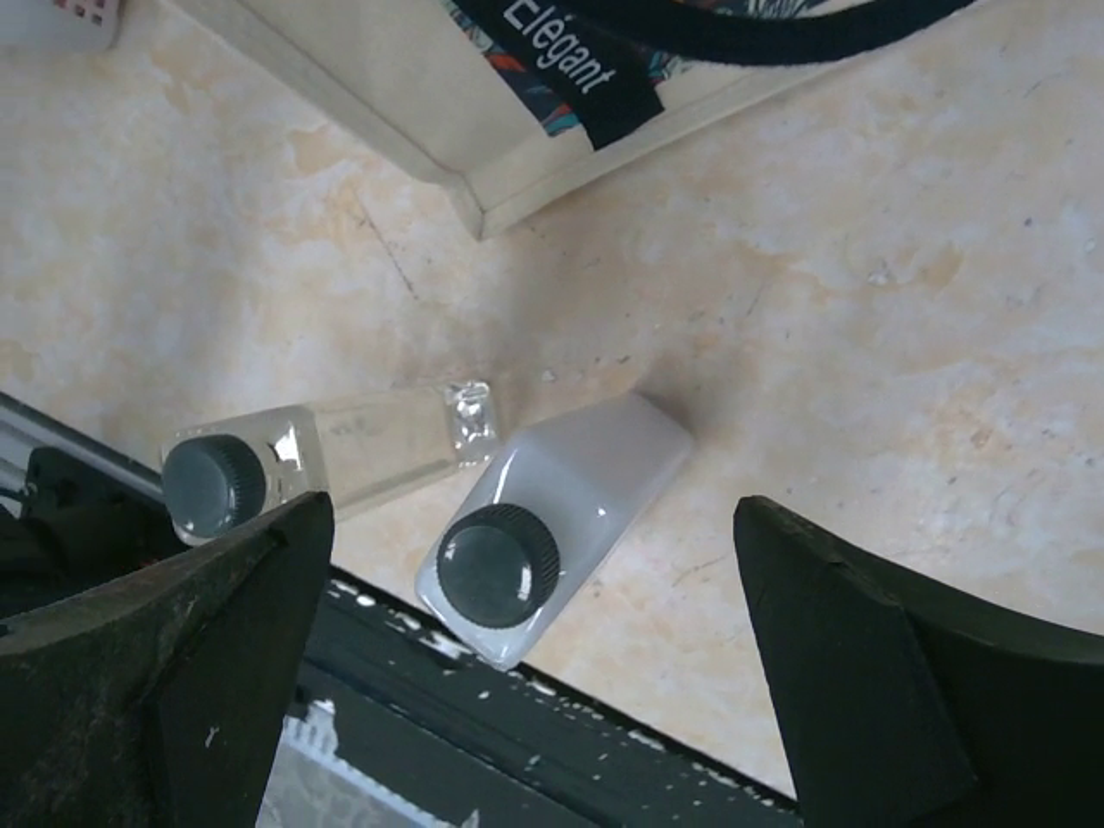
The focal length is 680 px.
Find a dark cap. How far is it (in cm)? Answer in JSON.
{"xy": [495, 556], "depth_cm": 19.1}
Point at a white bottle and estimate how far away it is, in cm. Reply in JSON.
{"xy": [561, 492], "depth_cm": 20.3}
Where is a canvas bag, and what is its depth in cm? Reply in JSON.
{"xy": [454, 87], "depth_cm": 25.1}
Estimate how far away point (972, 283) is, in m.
0.302
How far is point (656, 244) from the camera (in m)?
0.347
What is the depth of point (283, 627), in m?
0.124
